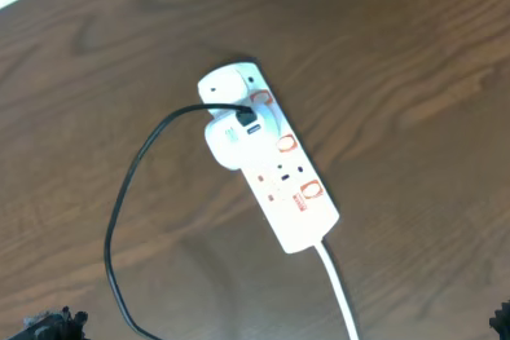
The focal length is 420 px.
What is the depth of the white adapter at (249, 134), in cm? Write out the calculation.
Physical size ≈ 20.6 cm
Edge pixels: (213, 70), (311, 245)
Size in the image = √((311 − 213)² + (245 − 70)²) = 201 px
Depth = focal length × physical size / size in the image = 420 × 20.6 / 201 = 43.0 cm
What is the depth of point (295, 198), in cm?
41.8
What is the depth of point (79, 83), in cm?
48.0
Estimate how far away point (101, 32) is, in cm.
48.6
